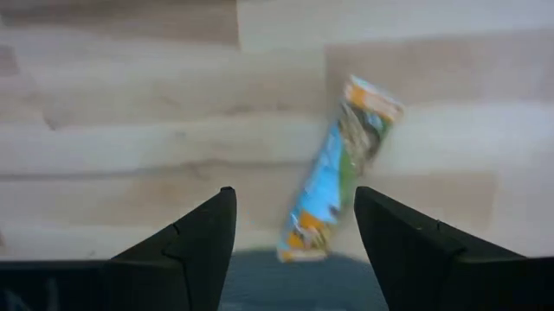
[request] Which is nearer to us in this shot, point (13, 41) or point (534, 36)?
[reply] Point (534, 36)
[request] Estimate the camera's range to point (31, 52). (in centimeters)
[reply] 20.5 cm
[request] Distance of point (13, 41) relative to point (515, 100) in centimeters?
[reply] 34.3 cm
